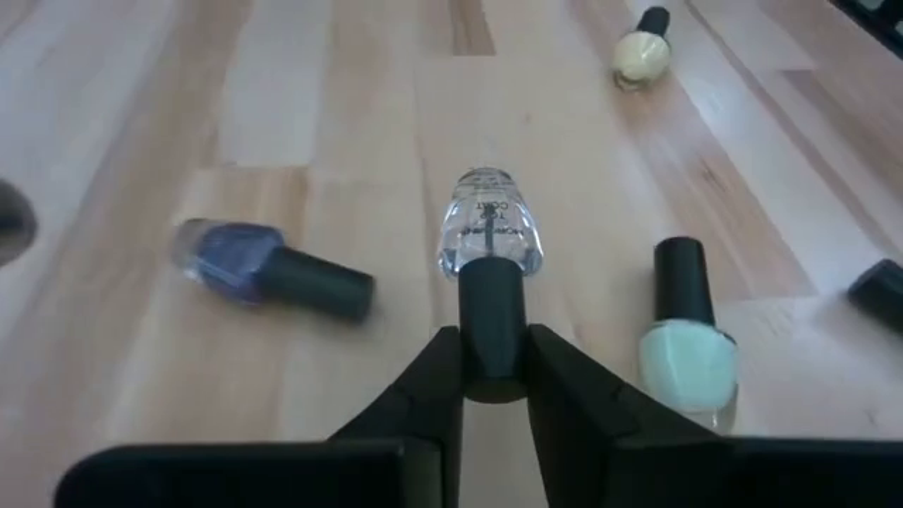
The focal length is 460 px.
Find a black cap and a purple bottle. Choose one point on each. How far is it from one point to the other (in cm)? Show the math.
Black cap: pixel (682, 277), depth ≈ 14.2 cm
Purple bottle: pixel (233, 254), depth ≈ 13.7 cm
Difference in the image plane ≈ 13.7 cm
Depth difference = 14.2 - 13.7 = 0.5 cm
Total distance = sqrt(difference in the image plane^2 + depth difference^2) = sqrt(13.7^2 + 0.5^2) = 13.7 cm
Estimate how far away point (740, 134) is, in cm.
20.9
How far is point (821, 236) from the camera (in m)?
0.172
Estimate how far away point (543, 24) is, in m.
0.263
